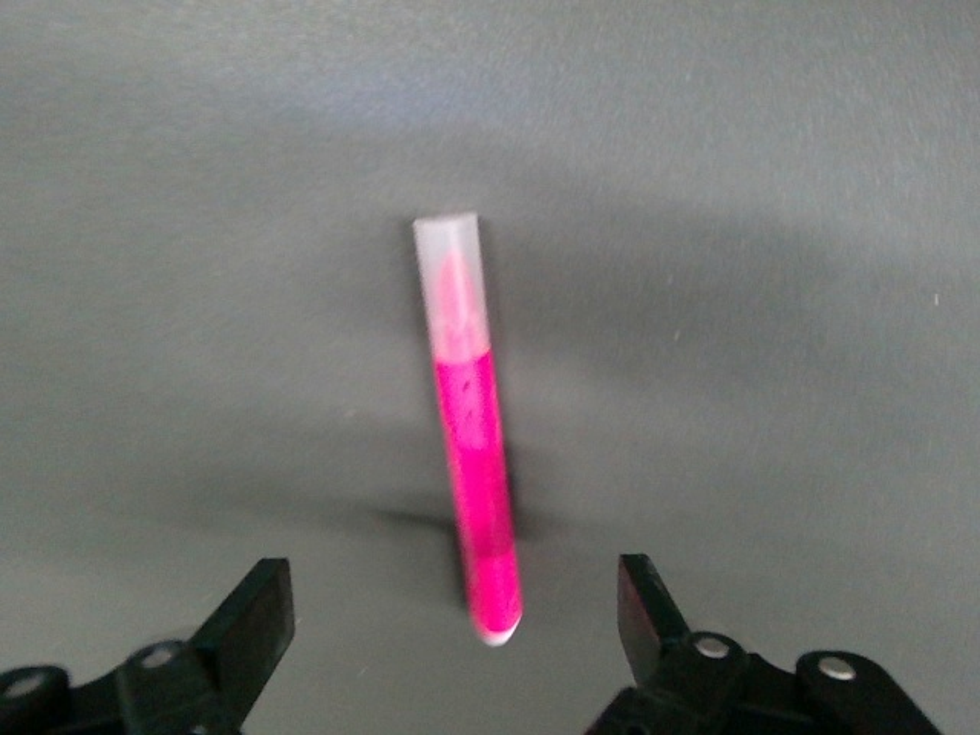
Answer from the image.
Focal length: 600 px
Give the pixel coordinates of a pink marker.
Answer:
x=475, y=461
